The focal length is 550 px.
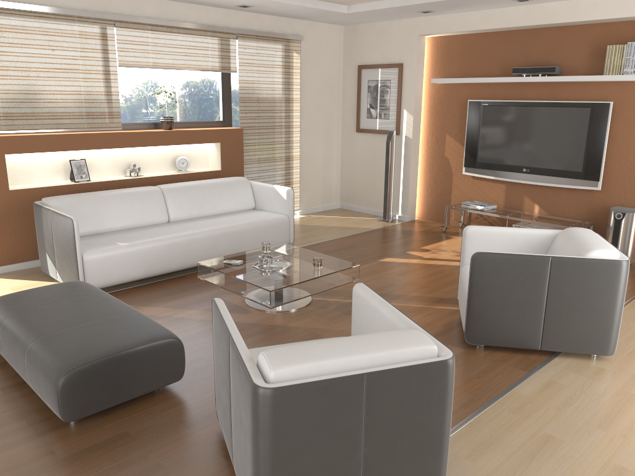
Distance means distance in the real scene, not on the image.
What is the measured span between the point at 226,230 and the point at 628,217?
151 inches

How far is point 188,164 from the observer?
20.3 ft

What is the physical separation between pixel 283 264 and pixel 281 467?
2510 millimetres

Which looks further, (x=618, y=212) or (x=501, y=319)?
(x=618, y=212)

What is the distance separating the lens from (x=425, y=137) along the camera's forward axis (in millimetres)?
7112

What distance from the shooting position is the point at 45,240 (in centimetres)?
460

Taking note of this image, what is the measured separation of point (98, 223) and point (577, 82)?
16.1 ft

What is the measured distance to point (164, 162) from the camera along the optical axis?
20.1 ft

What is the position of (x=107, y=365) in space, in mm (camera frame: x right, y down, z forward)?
(-1016, 617, 2661)

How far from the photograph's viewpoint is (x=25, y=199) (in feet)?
16.3

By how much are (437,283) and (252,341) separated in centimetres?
191

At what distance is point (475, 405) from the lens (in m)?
2.88

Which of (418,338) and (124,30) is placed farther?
(124,30)

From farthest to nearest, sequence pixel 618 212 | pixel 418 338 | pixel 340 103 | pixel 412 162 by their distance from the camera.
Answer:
pixel 340 103, pixel 412 162, pixel 618 212, pixel 418 338

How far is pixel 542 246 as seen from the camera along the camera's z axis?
394 centimetres

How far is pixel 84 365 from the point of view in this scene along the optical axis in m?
2.59

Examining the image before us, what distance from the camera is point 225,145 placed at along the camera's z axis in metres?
6.36

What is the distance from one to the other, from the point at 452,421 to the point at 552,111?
13.9ft

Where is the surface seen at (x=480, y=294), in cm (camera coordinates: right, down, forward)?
(101, 35, 340)

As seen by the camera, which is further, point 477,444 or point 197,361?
point 197,361

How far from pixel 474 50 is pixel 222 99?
302 centimetres

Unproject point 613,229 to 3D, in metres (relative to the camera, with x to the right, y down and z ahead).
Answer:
(2.87, -0.09, 5.33)

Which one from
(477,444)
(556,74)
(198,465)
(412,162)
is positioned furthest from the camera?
(412,162)
